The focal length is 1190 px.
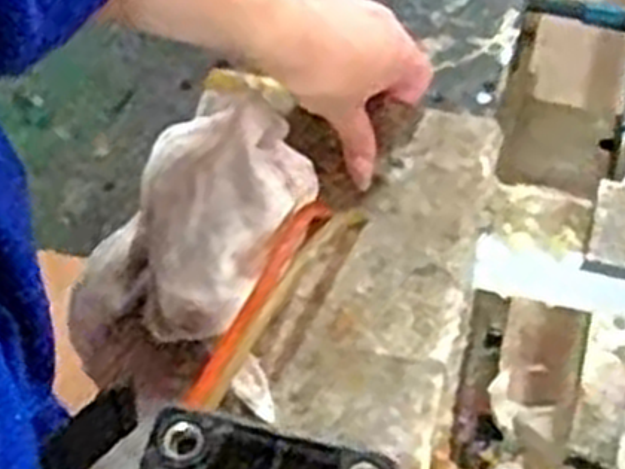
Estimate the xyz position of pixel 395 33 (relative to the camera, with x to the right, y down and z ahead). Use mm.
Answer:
(45, -109, 646)

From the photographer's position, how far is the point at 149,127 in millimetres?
2086

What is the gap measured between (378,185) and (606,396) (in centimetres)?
38.0

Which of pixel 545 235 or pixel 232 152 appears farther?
pixel 545 235

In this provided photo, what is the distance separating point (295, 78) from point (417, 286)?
0.453 ft

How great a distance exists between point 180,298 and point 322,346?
0.276 feet

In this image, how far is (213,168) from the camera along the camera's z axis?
61.1 centimetres

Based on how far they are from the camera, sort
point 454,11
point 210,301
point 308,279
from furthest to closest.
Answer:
point 454,11 > point 308,279 > point 210,301

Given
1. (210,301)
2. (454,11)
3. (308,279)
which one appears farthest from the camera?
(454,11)

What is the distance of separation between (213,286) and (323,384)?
0.085m

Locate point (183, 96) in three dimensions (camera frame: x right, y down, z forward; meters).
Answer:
(-0.224, -0.241, 2.087)

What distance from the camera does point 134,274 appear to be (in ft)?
2.142

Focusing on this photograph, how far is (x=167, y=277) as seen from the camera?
61.0 cm

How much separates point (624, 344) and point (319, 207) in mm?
425

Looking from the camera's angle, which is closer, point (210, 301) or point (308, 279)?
point (210, 301)

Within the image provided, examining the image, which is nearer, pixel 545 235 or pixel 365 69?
pixel 365 69

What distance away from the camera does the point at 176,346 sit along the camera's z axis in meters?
0.648

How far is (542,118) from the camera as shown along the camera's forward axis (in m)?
1.219

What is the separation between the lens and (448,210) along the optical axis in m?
0.677

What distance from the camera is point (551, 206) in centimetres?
73.2

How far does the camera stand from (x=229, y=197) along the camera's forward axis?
24.05 inches

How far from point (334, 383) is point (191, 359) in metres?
0.079

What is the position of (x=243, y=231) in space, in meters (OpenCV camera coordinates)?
(-0.035, -0.002, 0.607)
